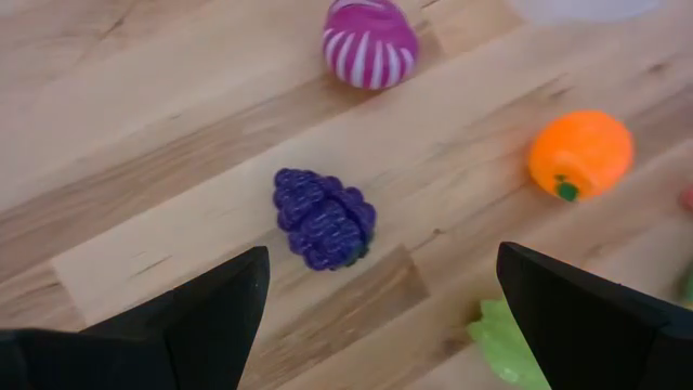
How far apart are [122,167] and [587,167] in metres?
0.268

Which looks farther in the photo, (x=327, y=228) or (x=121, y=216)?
(x=121, y=216)

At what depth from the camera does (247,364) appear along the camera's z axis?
212mm

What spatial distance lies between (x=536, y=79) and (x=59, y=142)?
30.2cm

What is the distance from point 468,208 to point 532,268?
150mm

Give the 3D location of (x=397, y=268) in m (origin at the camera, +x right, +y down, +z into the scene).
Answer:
(0.031, 0.045, 0.226)

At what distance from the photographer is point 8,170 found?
19.2cm

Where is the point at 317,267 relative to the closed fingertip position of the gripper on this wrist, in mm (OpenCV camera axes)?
(-27, 16, 72)

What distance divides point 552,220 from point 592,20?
5.79 inches

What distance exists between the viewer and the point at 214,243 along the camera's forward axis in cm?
20.9

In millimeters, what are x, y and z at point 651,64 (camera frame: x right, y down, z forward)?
(222, -99, 256)

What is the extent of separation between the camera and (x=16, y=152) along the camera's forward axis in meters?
0.193

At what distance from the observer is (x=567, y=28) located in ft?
0.806

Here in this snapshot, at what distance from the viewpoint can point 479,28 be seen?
0.235m

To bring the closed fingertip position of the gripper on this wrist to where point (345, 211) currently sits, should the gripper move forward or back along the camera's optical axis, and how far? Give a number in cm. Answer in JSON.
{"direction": "forward", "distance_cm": 7.0}

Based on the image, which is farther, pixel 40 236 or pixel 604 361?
pixel 40 236

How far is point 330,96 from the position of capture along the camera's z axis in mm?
220

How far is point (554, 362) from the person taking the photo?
8.1cm

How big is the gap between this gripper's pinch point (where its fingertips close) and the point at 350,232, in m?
0.069

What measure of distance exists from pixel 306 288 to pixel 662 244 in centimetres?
26.2

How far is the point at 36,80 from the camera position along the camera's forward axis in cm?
19.4

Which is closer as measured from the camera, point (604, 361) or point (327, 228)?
point (604, 361)

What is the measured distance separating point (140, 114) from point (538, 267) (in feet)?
0.707

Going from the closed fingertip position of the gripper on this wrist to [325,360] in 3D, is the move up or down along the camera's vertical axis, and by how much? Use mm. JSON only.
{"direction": "down", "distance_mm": 82}

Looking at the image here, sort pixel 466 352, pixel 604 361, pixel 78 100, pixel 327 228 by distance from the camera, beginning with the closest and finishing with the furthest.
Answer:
pixel 604 361 < pixel 327 228 < pixel 78 100 < pixel 466 352

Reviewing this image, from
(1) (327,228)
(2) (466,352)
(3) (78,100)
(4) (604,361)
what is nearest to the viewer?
(4) (604,361)

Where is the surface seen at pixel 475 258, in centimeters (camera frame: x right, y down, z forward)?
(8.5, 4.0, 23.5)
